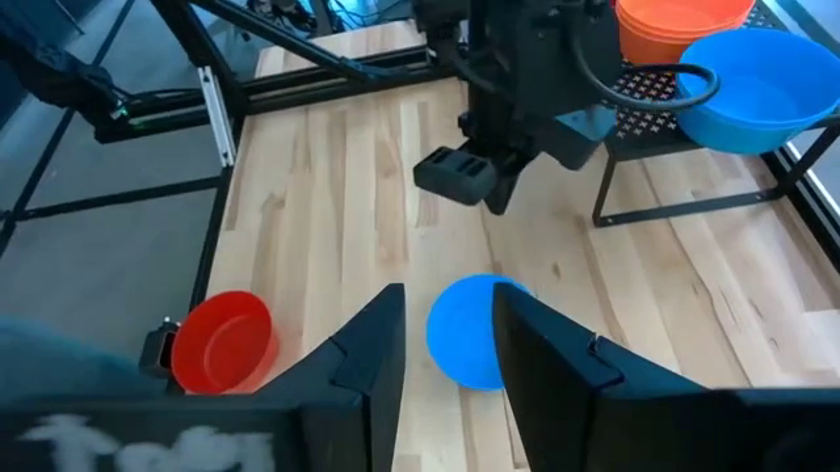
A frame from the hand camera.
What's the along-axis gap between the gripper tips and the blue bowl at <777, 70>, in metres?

0.315

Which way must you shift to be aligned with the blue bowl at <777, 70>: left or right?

right

